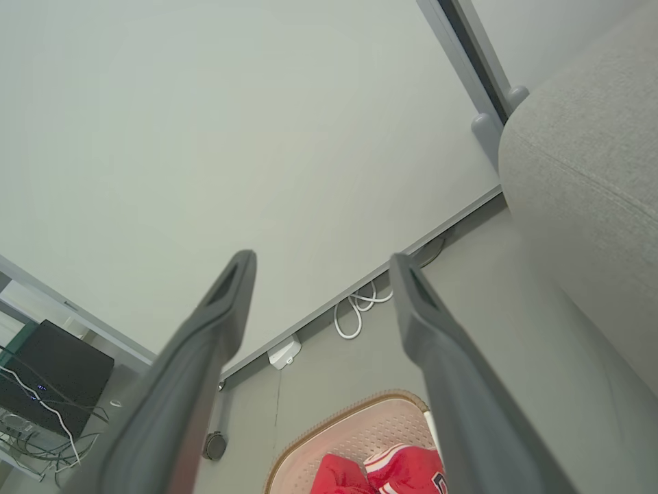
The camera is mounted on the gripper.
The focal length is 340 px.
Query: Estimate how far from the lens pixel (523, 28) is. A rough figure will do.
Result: 0.57 m
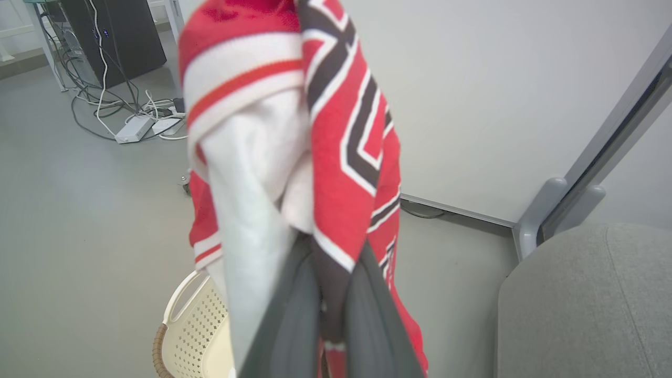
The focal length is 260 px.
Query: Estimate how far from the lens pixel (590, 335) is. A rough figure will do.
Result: 0.25 m
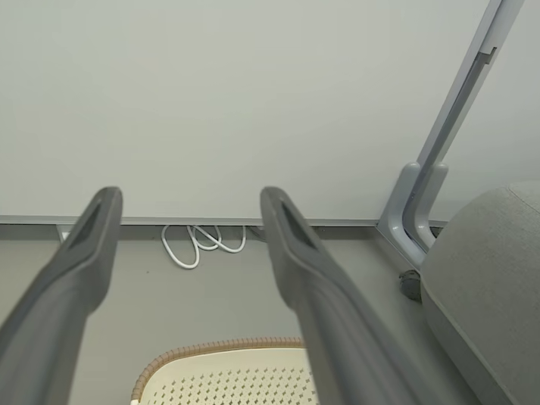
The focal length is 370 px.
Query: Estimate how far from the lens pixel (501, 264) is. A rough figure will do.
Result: 0.59 m
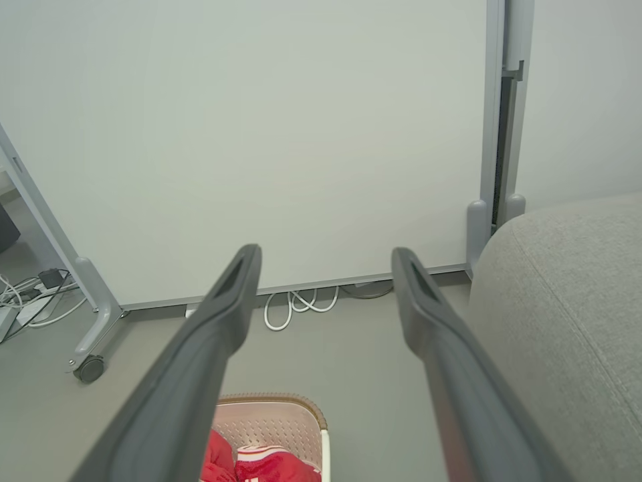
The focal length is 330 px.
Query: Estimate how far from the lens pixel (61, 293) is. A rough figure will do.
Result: 1.16 m
